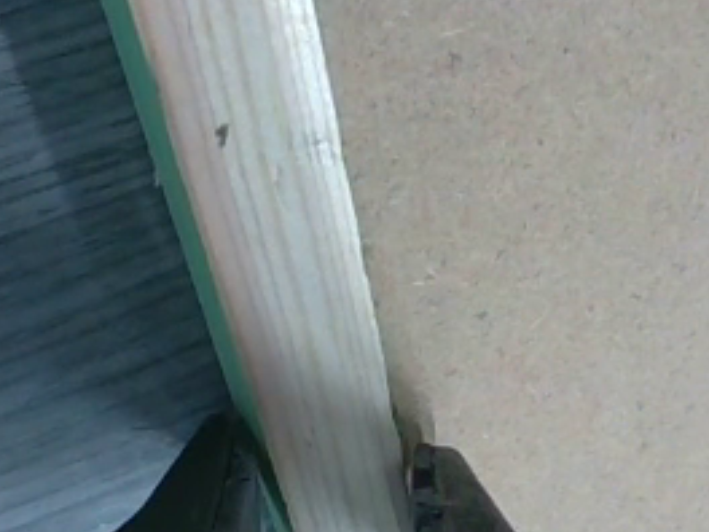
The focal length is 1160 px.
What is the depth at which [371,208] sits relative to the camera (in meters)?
0.131

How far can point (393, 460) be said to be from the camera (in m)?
0.146

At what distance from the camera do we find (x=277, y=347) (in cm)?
13.0

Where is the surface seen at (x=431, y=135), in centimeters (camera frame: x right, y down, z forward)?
(0.8, -1.4, 12.8)

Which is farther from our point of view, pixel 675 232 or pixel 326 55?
pixel 675 232

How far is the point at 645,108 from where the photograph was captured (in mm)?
137

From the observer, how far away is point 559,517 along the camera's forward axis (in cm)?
17.5

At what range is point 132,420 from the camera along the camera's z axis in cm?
14.3

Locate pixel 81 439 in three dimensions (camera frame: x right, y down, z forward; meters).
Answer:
(-0.033, 0.021, 0.141)

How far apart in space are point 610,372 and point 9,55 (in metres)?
0.091

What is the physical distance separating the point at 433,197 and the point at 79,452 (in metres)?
0.054

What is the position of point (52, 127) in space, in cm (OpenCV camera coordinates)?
(-3.0, -1.4, 11.7)

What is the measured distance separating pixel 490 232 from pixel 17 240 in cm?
5.4

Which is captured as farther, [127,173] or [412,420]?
[412,420]

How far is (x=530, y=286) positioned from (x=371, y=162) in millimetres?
31

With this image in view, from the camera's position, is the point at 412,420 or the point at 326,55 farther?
the point at 412,420

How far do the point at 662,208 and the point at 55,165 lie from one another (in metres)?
0.075

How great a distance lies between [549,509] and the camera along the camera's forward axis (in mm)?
173

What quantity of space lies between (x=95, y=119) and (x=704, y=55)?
70 millimetres

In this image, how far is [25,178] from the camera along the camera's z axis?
0.389ft

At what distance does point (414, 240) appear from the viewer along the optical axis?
5.33 inches
